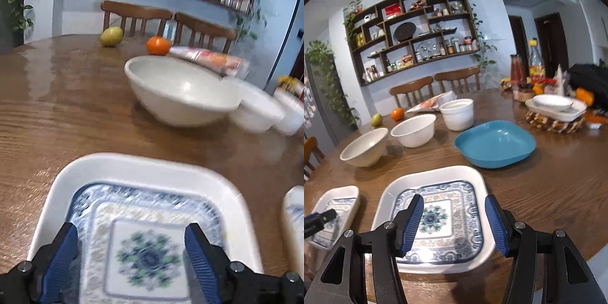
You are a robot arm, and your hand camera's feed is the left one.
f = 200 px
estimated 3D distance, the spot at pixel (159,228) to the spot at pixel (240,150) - 168 mm
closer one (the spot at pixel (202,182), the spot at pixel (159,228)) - The spot at pixel (159,228)
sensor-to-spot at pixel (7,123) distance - 196 mm
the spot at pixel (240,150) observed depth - 253 mm
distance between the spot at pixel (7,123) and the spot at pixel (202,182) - 227 mm
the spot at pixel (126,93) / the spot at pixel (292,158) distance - 291 mm
